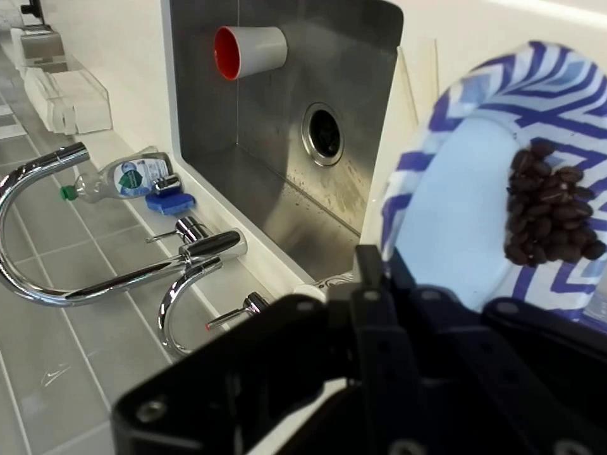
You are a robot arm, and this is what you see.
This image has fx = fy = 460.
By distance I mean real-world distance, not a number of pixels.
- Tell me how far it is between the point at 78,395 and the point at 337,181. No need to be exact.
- About 540 mm.
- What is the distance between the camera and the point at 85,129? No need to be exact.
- It's roughly 1221 mm from the lens.
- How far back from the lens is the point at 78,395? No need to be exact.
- The camera is 648 mm from the point at 78,395.
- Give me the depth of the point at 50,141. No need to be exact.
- Roughly 1211 mm from the viewpoint.
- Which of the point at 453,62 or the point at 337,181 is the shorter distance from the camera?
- the point at 453,62
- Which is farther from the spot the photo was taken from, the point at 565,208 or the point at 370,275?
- Looks like the point at 565,208.
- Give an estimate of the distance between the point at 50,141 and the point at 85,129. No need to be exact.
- Roughly 97 mm in a straight line.
